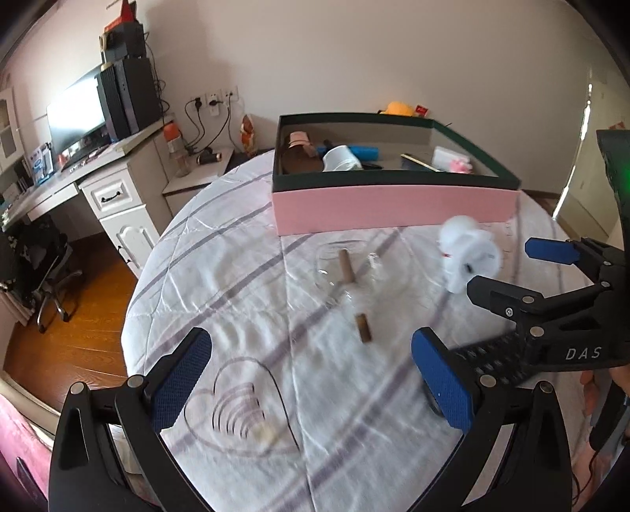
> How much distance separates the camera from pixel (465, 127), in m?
Estimated at 1.206 metres.
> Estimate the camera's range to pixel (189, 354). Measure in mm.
Looks like 84 millimetres.
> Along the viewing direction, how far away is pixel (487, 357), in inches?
Around 4.4 inches.
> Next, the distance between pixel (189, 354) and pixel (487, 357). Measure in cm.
Looks like 16.4 centimetres.
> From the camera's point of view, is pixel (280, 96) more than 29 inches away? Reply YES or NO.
YES
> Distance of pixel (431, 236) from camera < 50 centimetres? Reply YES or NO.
YES
